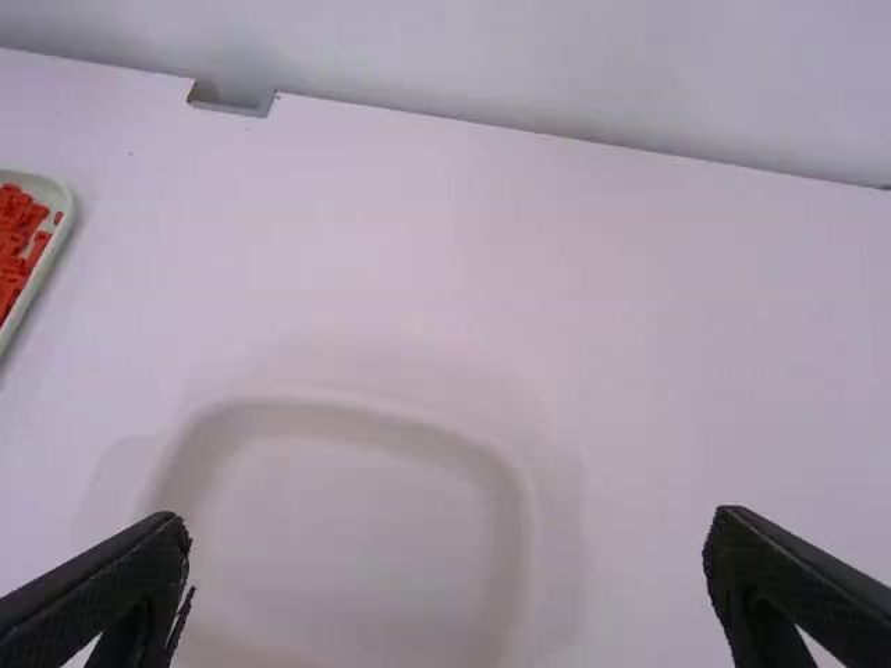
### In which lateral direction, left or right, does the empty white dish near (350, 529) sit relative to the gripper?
left

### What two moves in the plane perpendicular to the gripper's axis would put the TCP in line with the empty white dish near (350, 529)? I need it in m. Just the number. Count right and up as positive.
(-0.054, -0.146)

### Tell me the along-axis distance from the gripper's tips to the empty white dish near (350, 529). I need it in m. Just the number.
0.148

